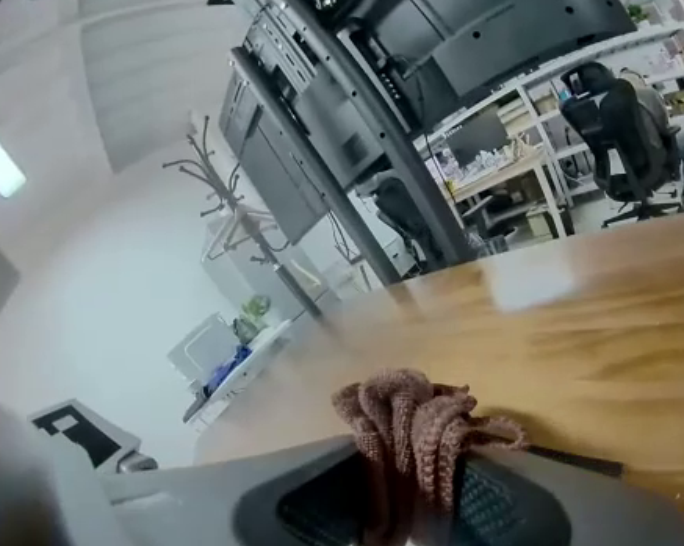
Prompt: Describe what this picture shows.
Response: A gripper holds a bunched-up brown cloth over a wooden table in an office, with the backs of monitors, a coat rack, desks and black office chairs behind it.

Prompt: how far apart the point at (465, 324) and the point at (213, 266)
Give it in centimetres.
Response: about 194.6 centimeters

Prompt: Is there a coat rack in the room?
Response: Yes, there is.

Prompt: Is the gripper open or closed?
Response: The gripper is partly closed, with its jaws holding a brown knitted cloth.

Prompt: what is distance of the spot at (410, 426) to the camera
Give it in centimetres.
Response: about 7.2 centimeters

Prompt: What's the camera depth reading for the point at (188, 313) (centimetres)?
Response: about 183.6 centimeters

